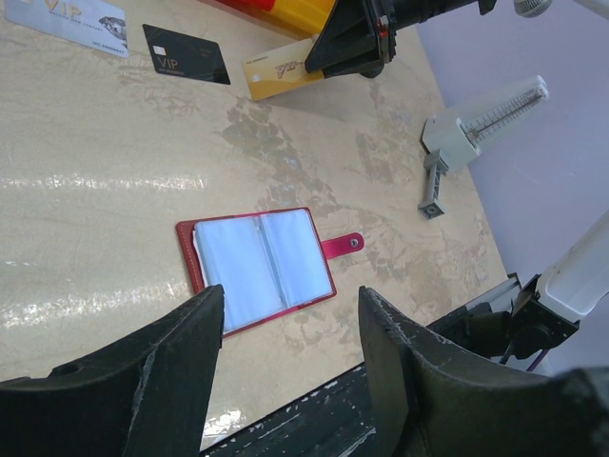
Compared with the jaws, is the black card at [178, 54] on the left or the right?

Left

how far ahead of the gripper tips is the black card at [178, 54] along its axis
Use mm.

298 mm

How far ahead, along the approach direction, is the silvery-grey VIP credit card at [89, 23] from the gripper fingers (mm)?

262 mm

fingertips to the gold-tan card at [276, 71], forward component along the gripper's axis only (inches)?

13.1 in

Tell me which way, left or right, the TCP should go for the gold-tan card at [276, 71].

Left

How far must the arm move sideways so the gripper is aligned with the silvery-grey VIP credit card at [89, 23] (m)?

Left: 0.179 m

